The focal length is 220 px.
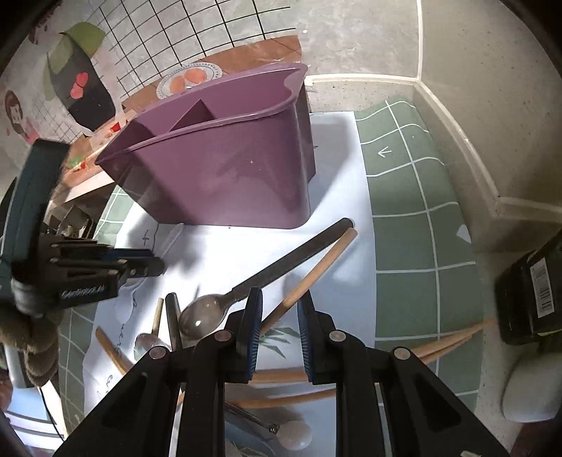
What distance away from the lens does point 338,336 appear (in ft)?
0.253

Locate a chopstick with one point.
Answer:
(308,277)

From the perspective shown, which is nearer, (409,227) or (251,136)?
(251,136)

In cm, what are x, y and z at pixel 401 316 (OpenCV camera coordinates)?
(8.2, 5.3, 12.4)

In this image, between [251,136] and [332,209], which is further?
[332,209]

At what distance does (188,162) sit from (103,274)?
0.093 m

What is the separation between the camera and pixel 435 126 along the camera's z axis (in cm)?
15.4

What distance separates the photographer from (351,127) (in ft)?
0.735

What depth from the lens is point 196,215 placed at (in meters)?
0.185

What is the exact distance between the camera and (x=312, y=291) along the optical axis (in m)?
0.149

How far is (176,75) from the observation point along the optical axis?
0.710 feet

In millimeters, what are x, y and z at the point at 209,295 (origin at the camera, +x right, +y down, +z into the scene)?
(-57, 46, 165)

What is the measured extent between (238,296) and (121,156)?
144 millimetres

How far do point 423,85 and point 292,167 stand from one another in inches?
8.73

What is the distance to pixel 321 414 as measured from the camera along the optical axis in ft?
0.345

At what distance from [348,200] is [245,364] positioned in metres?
0.153

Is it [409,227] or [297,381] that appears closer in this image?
[297,381]

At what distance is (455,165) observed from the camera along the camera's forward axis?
0.425 feet
